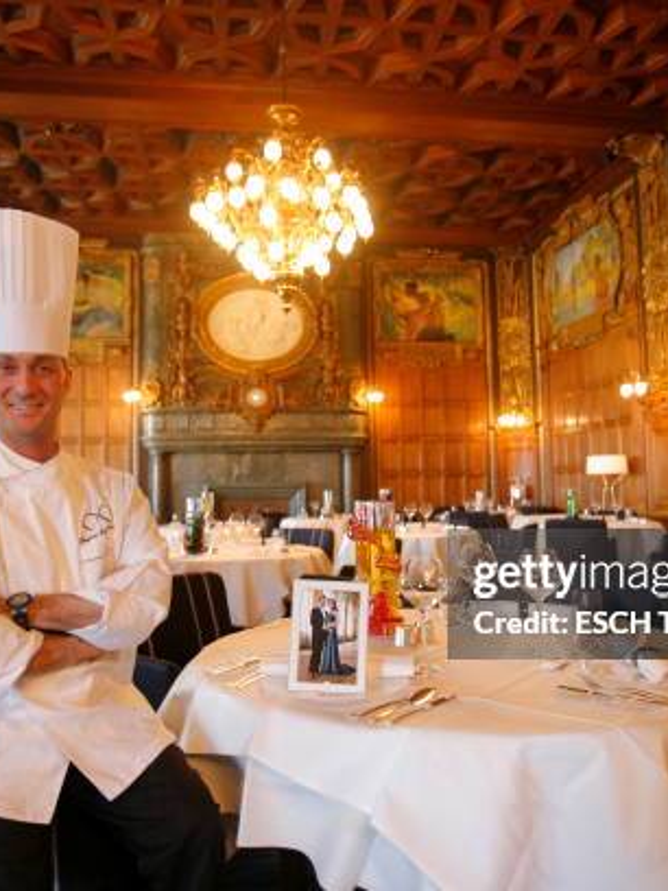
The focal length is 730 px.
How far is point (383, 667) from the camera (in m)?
1.72
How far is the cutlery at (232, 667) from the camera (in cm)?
184.3
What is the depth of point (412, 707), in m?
1.44
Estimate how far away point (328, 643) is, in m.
1.66
